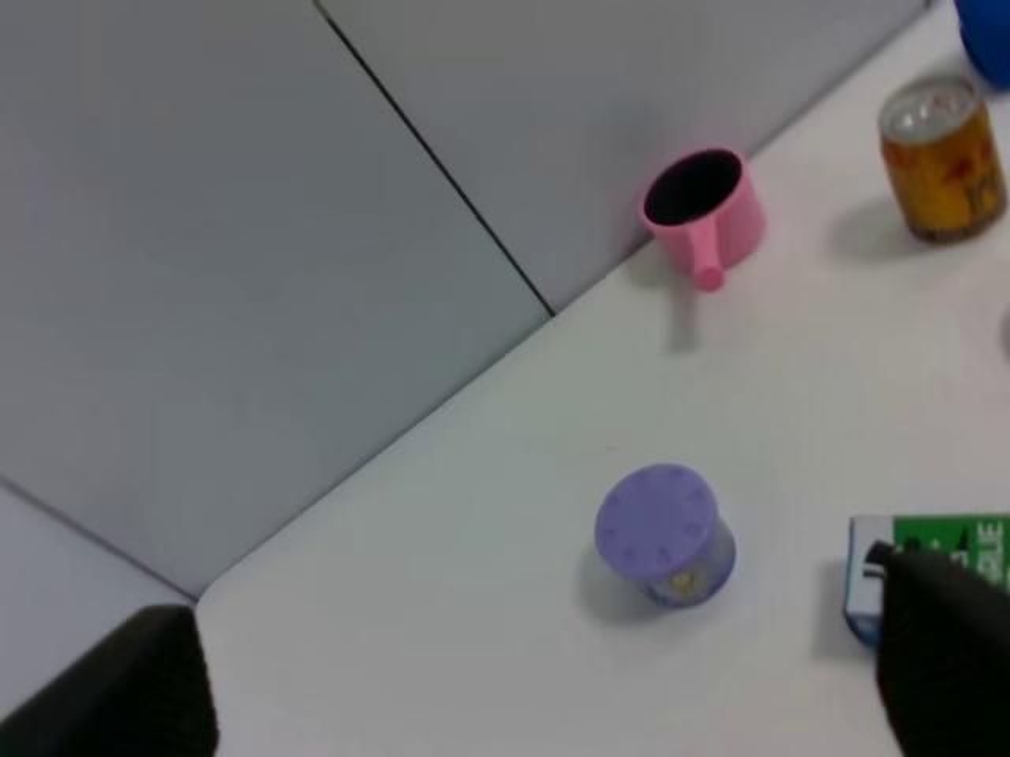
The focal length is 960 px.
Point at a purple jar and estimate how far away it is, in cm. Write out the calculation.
Pixel: (665, 536)
Edges: (618, 484), (720, 587)
Size in pixels = √((720 − 618)² + (587 − 484)²) = 145 px
Actual size ≈ 7.6 cm
Depth = focal length × actual size ÷ size in pixels = 960 × 7.6 ÷ 145 = 50.3 cm
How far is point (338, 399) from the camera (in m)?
0.776
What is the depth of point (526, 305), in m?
0.785
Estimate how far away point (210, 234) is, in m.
0.662
